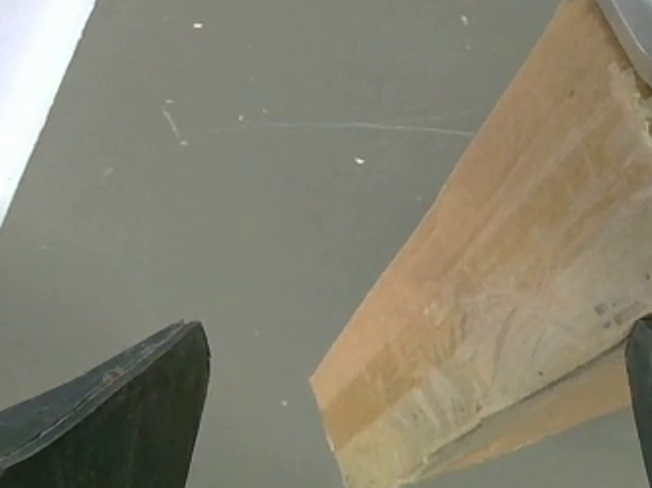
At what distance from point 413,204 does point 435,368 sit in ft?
0.905

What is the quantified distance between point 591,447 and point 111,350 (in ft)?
1.193

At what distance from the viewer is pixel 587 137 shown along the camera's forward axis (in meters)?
0.143

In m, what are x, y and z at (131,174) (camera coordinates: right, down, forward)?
(-0.149, -0.053, 0.614)

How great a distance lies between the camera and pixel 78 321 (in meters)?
0.626

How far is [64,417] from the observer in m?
0.099

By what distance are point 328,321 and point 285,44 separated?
0.198 meters

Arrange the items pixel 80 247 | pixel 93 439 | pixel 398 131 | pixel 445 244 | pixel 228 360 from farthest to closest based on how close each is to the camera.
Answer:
pixel 80 247
pixel 228 360
pixel 398 131
pixel 445 244
pixel 93 439

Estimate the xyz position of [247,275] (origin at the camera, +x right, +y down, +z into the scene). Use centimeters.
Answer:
(-5.3, 2.2, 54.6)

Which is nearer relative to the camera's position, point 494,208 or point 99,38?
point 494,208

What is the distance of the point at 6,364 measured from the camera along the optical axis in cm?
66.3

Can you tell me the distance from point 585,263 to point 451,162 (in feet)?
1.077

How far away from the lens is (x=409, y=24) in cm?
50.0

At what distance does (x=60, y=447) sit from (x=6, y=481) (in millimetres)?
11

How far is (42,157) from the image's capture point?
66.9 cm

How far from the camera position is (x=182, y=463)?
0.456 feet

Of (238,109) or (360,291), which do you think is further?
(238,109)

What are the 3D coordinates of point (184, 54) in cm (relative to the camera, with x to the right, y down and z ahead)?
(-10.6, -14.4, 59.9)

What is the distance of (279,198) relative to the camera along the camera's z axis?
538 millimetres

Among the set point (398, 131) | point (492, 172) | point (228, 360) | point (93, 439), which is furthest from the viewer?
point (228, 360)

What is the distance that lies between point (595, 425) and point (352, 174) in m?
0.219

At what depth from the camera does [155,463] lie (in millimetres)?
124

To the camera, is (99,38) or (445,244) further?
(99,38)
